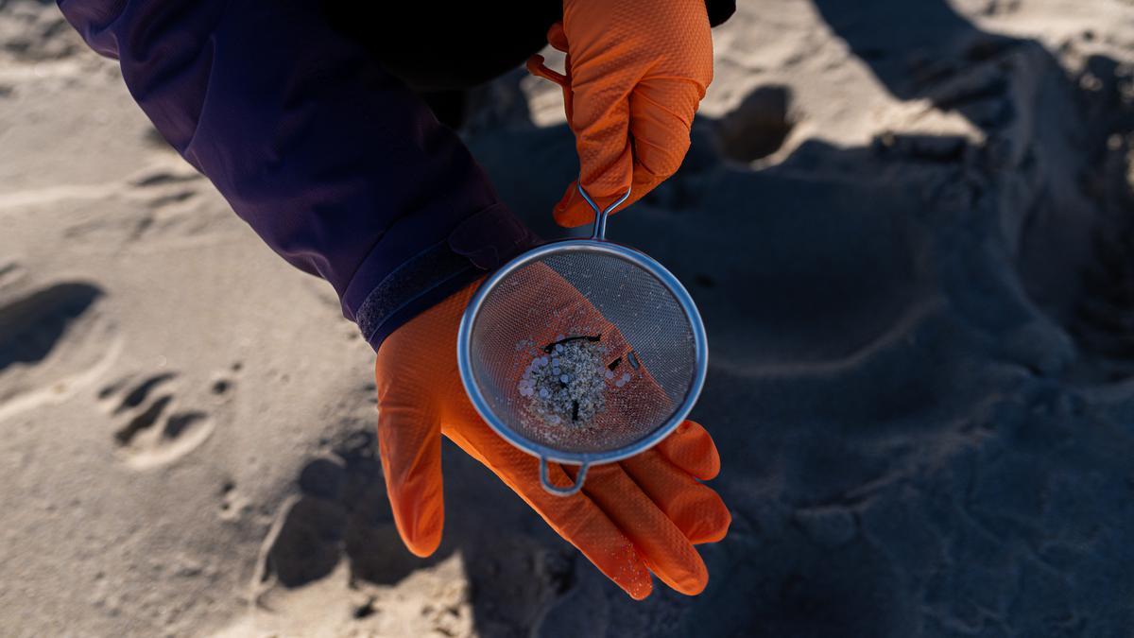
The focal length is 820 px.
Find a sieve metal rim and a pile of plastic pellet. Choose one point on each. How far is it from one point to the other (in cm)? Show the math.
Sieve metal rim: at (552, 452), depth: about 39.8 cm
Pile of plastic pellet: at (567, 382), depth: about 44.4 cm
Gap in the image plane: about 3.2 cm
Depth gap = 44.4 - 39.8 = 4.6 cm
Distance = sqrt(gap in the image plane^2 + depth gap^2) = sqrt(3.2^2 + 4.6^2) = 5.6 cm
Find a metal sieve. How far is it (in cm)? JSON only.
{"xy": [582, 352], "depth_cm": 44.5}
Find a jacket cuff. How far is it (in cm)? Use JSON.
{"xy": [435, 272], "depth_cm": 42.5}
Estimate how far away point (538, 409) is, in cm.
44.2
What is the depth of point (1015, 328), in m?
0.566
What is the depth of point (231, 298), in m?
0.599
